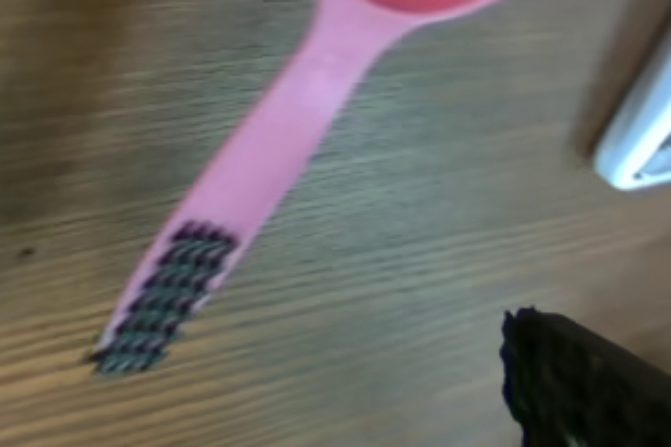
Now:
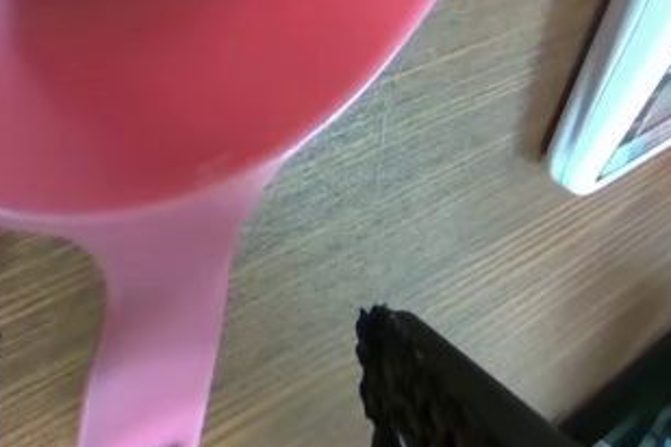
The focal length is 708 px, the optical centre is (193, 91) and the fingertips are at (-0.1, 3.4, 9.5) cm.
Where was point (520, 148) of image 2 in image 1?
[573, 140]
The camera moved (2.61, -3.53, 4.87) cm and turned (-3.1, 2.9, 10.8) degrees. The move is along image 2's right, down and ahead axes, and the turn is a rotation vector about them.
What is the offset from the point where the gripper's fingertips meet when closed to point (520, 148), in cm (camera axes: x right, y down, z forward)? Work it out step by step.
Match in image 1: (573, 140)
Lens distortion: small
Corrected for the turn = (573, 140) rotated by (3.1, -2.9, -10.8) degrees = (527, 34)
Disparity in y = 34 - 148 = -114 px
Pixels from centre = 34 - 91 = -57 px
Depth = (focal length * move down - pixels from centre * move ahead) / disparity = (708 * (-3.53) - (-57) * 4.87) / (-114) = (-2499.24 - (-277.59)) / (-114) = -2221.65 / (-114) = 19.5 cm
Right of the camera = (x - centre x) * depth / focal length = (520 - 193) * 19.5 / 708 = 9.0 cm
Down from the camera = (y - centre y) * depth / focal length = (148 - 91) * 19.5 / 708 = 1.6 cm
Offset = (right, down, depth) - fingertips = (9.0, 1.6, 19.5) - (-0.1, 3.4, 9.5) = (9.1, -1.8, 10.0) cm
Would the fingertips close on that exact spot? no
